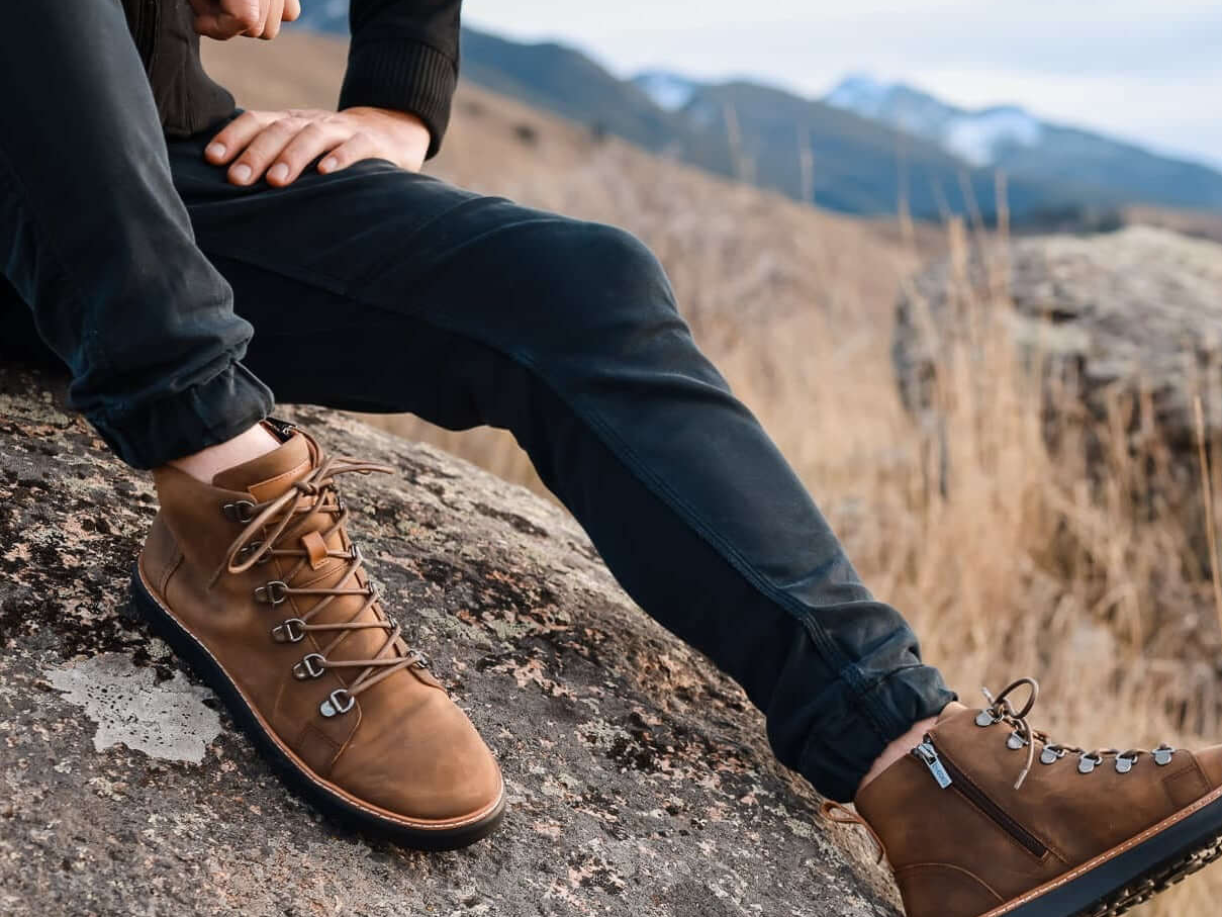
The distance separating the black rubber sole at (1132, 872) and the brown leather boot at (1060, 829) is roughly 0.05 meters.
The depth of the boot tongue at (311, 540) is 1.27 meters.
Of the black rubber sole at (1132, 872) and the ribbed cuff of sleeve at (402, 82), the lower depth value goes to the black rubber sole.
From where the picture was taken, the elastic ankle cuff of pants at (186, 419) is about 1.22 meters away.
